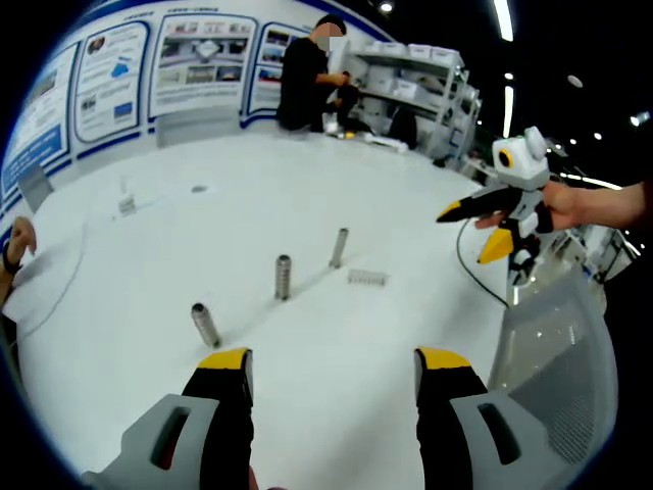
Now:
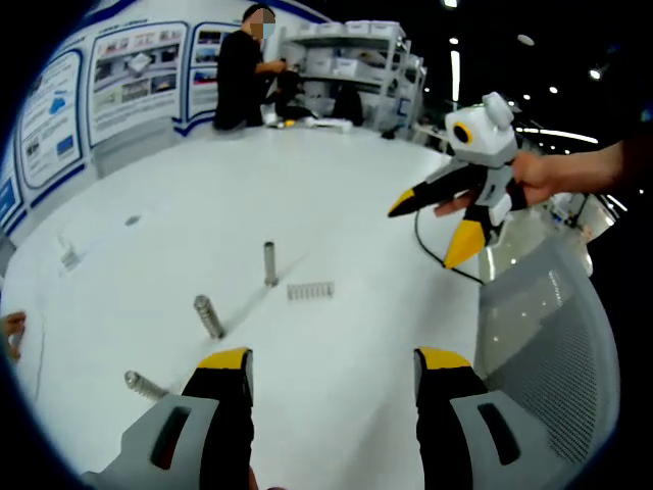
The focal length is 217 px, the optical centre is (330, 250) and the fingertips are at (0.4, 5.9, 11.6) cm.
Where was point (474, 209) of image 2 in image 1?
[507, 221]
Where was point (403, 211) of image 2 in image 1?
[449, 219]
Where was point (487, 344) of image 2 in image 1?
[503, 363]
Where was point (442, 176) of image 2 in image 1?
[485, 194]
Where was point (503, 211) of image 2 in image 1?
[530, 226]
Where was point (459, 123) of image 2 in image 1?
[503, 149]
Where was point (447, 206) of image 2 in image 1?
[486, 221]
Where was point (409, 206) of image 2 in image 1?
[455, 215]
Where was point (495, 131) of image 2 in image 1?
[531, 159]
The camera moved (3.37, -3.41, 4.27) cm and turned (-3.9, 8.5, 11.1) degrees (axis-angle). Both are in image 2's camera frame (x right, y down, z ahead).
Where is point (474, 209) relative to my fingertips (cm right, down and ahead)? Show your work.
Match in image 1: (507, 221)
Lens distortion: too large to triangulate
Estimated depth ≈ 16.2 cm
Right of the camera ≈ 13.1 cm
Down from the camera ≈ -3.6 cm
Offset = (right, down, depth) - fingertips = (13.1, -3.6, 16.2) - (0.4, 5.9, 11.6) = (12.7, -9.5, 4.6) cm
Is that point where the fingertips would close? no
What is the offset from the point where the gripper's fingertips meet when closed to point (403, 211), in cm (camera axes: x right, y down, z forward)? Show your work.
Match in image 1: (449, 219)
Lens distortion: too large to triangulate
Estimated depth ≈ 26.7 cm
Right of the camera ≈ 9.5 cm
Down from the camera ≈ -5.0 cm
Offset = (right, down, depth) - fingertips = (9.5, -5.0, 26.7) - (0.4, 5.9, 11.6) = (9.1, -10.9, 15.1) cm
Is that point where the fingertips would close? no
